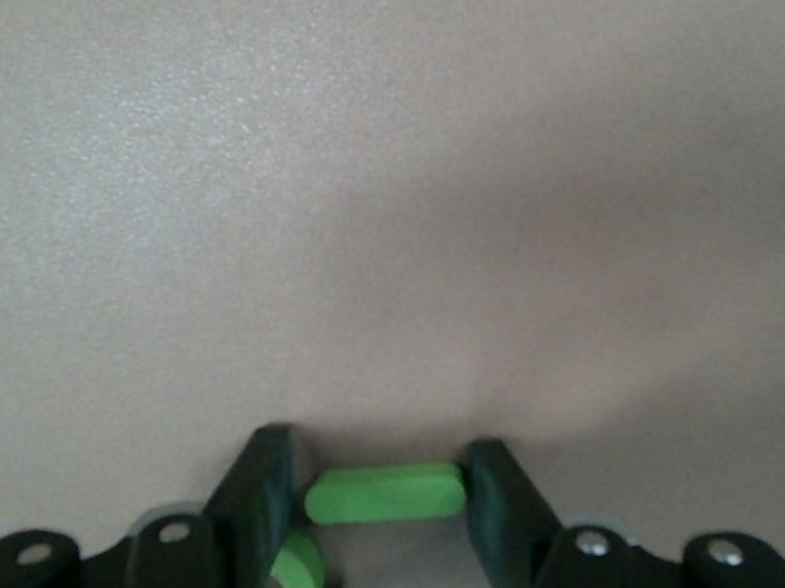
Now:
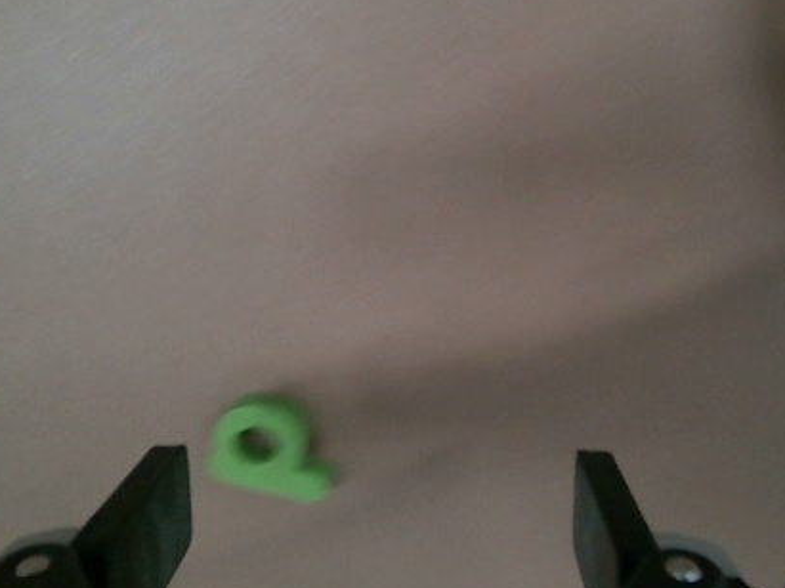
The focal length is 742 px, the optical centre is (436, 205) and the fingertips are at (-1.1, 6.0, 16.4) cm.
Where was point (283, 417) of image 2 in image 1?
[287, 558]
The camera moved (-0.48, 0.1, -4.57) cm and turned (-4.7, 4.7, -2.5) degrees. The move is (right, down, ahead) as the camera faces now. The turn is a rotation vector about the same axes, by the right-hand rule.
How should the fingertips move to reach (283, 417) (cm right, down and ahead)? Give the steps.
In image 1: (287, 558)
Lens distortion: small
Corrected for the turn = (287, 558) rotated by (4.7, -4.7, 2.5) degrees = (215, 484)
Parallax in x = 215 - 283 = -68 px
Pixels from centre = 215 - 436 = -221 px
Depth = (focal length × move right - pixels from centre × move ahead) / parallax = (742 × (-0.48) - (-221) × (-4.57)) / (-68) = (-356.16 - 1009.97) / (-68) = -1366.13 / (-68) = 20.1 cm
Right of the camera = (x - centre x) × depth / focal length = (283 - 436) × 20.1 / 742 = -4.1 cm
Down from the camera = (y - centre y) × depth / focal length = (417 - 205) × 20.1 / 742 = 5.7 cm
From the fingertips = (right, down, depth) - fingertips = (-4.1, 5.7, 20.1) - (-1.1, 6.0, 16.4) = (-3.0, -0.3, 3.7) cm
Is that point where the fingertips would close? no
